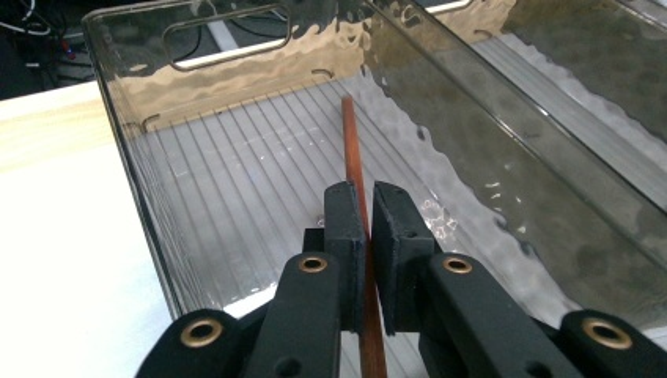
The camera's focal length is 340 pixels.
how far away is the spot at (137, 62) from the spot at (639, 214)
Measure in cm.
27cm
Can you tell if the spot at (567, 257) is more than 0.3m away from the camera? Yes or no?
no
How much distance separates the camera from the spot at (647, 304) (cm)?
15cm
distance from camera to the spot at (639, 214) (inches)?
6in
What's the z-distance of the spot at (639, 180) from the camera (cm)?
25cm
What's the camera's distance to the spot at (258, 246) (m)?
0.19m
